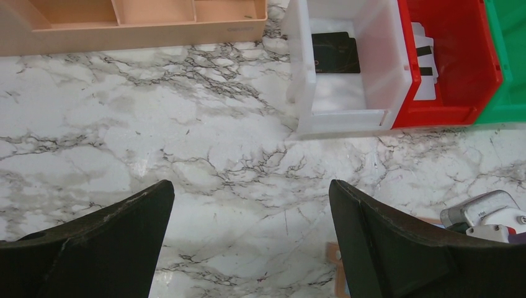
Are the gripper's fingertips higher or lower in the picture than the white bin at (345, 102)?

lower

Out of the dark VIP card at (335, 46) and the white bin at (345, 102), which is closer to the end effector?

the white bin

